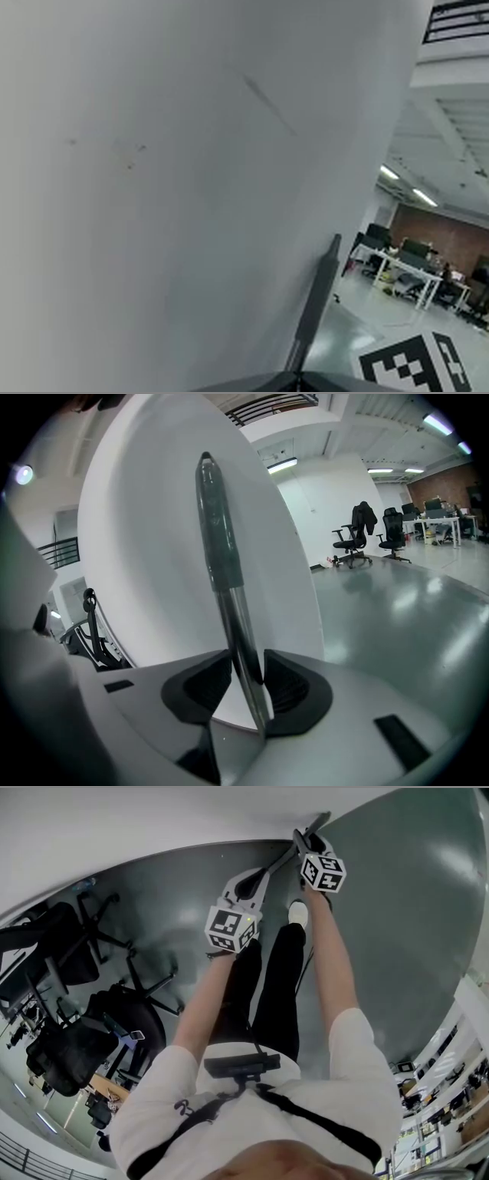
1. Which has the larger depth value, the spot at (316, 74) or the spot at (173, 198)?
the spot at (316, 74)
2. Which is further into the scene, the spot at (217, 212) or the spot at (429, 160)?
the spot at (429, 160)
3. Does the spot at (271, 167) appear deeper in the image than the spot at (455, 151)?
no
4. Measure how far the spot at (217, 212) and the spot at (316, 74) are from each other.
about 15.5 cm
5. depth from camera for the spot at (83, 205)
about 17.0 cm
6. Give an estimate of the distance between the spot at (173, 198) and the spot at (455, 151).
about 410.1 cm
